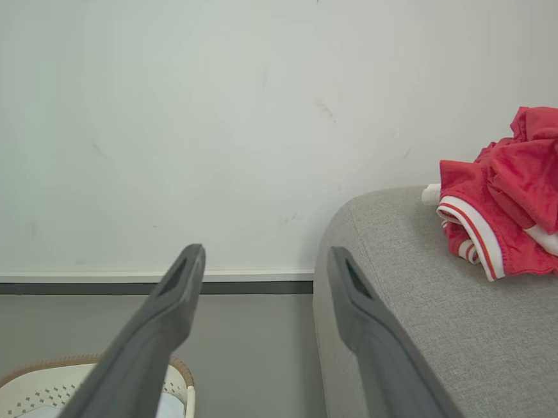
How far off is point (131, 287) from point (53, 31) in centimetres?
54.1

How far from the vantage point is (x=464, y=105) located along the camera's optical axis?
561 millimetres

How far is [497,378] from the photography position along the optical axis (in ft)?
0.67

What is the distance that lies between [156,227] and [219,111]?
290 mm

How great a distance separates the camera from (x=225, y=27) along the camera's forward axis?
19.90 inches

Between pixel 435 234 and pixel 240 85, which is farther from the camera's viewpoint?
pixel 240 85

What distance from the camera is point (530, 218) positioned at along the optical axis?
0.839ft

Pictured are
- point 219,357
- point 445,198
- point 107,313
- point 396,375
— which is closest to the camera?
point 396,375

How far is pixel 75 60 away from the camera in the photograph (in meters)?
0.52

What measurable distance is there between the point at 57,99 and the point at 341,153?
52.0 centimetres

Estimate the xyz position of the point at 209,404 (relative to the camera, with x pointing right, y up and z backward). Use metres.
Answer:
(-0.124, -0.345, -0.517)

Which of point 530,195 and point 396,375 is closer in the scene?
point 396,375

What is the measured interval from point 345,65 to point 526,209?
1.239 ft

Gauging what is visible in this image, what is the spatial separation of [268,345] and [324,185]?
348 millimetres

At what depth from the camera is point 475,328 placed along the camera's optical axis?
0.789 ft

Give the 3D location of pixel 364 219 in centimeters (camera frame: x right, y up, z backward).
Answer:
(11.4, -1.5, -42.5)

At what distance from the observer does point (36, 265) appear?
721mm

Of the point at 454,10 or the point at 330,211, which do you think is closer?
the point at 454,10

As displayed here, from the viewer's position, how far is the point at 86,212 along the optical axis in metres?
0.66

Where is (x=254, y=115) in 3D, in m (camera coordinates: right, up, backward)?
(-0.046, 0.165, -0.568)

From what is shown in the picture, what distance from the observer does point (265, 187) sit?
0.63m

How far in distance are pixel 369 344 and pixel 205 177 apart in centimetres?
58.3

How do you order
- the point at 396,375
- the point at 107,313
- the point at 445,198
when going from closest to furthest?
the point at 396,375
the point at 445,198
the point at 107,313
